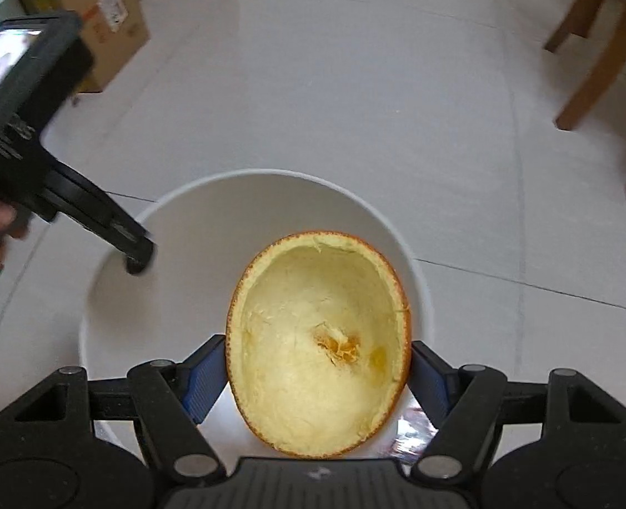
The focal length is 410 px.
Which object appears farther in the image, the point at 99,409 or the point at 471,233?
the point at 471,233

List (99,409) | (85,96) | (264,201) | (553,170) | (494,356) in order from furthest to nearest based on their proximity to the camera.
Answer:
1. (85,96)
2. (553,170)
3. (494,356)
4. (264,201)
5. (99,409)

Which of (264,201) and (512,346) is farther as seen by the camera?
(512,346)

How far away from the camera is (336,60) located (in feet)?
2.601

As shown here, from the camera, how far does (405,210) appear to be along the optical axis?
1.965 feet

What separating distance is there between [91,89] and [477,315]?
91.1cm

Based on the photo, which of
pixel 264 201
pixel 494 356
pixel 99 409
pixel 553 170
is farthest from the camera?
pixel 553 170

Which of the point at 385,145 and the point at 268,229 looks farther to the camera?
the point at 385,145

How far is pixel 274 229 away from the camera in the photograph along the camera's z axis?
13.96 inches

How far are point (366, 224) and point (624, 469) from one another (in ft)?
0.880

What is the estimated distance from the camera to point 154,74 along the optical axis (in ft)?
2.678

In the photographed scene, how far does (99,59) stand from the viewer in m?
0.760

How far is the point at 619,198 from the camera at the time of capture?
1.971 ft

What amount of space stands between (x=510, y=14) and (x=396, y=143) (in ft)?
2.283

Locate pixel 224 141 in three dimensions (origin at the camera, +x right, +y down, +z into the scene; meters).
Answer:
(-0.154, -0.195, 0.688)

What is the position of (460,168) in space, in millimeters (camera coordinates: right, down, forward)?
(242, -140, 636)

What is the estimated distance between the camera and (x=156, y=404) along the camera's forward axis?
7.6cm

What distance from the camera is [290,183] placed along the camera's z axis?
31.8 centimetres

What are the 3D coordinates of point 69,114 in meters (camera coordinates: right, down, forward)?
(-0.555, -0.316, 0.781)

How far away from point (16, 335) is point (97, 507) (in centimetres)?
66.8

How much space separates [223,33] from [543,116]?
0.749 meters

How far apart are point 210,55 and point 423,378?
908 mm

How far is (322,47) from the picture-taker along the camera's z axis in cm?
82.3
